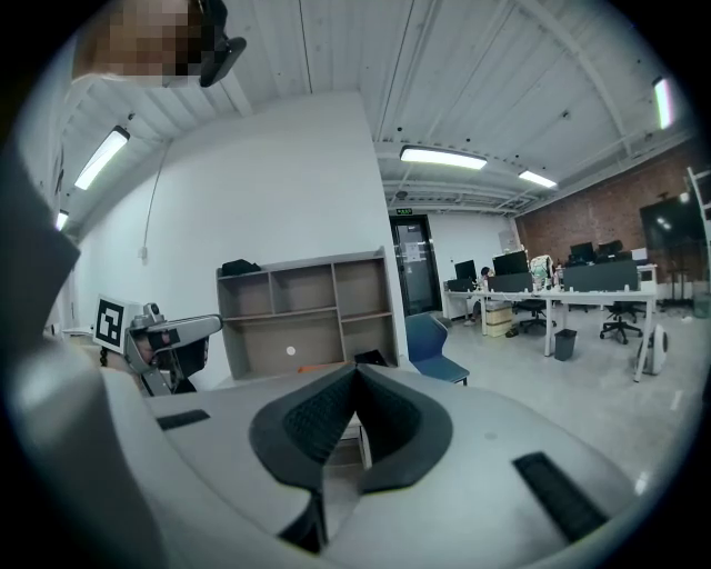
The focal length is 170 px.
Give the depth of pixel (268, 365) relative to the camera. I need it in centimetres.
85.0 cm

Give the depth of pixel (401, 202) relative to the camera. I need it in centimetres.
346.8 cm

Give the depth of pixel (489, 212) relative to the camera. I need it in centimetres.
384.7 cm

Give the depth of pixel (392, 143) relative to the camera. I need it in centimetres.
177.3 cm

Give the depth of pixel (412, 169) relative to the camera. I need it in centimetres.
236.4 cm

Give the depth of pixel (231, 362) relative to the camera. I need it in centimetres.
72.0 cm

